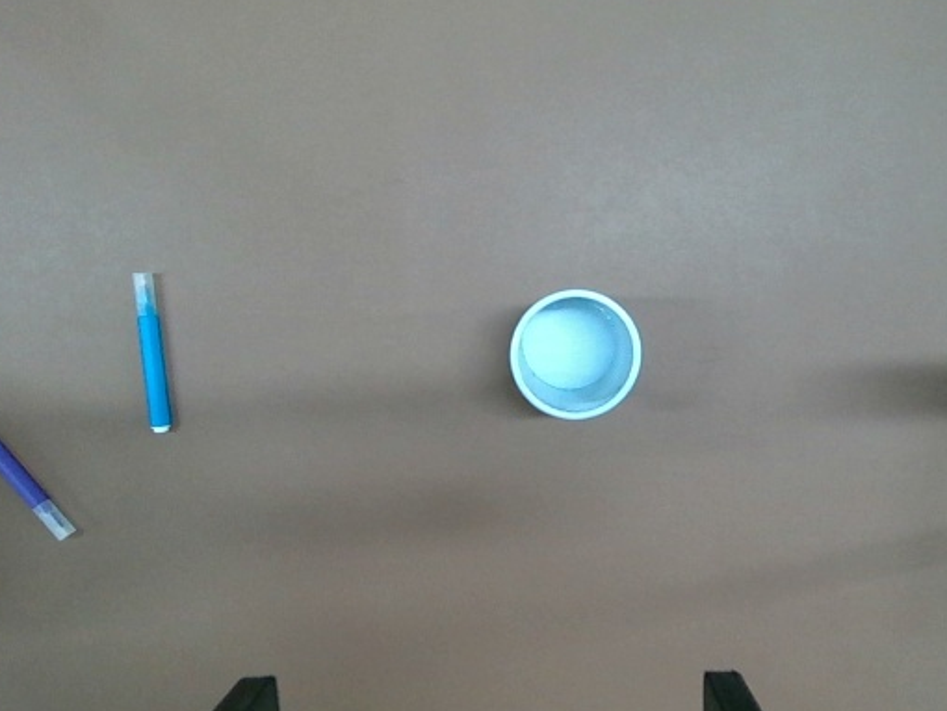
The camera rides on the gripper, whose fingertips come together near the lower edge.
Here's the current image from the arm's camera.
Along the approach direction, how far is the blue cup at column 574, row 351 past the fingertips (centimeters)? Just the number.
43.2
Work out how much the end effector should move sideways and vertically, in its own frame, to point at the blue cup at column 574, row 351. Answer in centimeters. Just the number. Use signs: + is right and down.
4.2, -6.9
